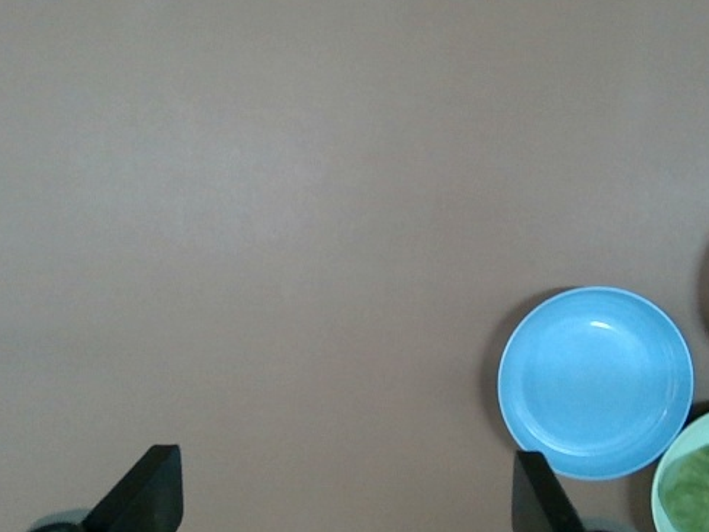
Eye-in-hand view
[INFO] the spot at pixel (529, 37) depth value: 22 in.
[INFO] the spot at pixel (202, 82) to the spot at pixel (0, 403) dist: 16 in.
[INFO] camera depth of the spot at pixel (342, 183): 23 in.
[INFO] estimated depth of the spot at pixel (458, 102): 23 in.
